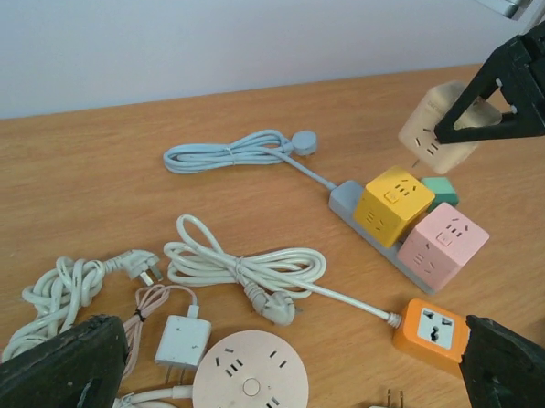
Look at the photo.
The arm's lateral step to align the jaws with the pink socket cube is 15.2 cm to the right.
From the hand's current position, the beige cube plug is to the right.
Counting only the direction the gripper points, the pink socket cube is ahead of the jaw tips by 23.9 cm.
